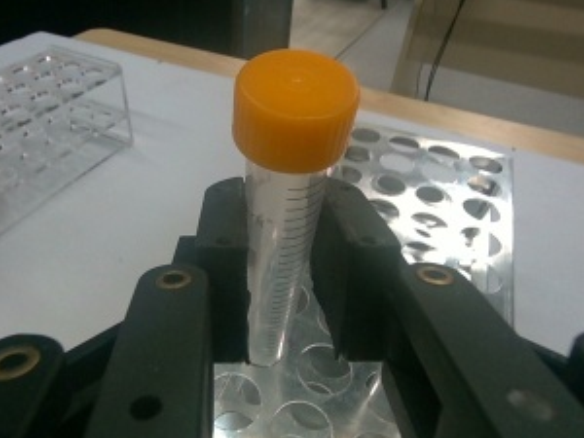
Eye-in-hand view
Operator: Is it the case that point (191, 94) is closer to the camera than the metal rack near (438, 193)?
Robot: No.
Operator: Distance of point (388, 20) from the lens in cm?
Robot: Around 304 cm.
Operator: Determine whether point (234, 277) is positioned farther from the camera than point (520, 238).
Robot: No.
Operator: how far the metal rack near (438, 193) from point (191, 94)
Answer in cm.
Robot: Around 31 cm.
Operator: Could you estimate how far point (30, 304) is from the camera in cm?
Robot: Around 24 cm.
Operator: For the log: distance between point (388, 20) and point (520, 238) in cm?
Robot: Around 310 cm.
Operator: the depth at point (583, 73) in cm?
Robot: Around 133 cm.
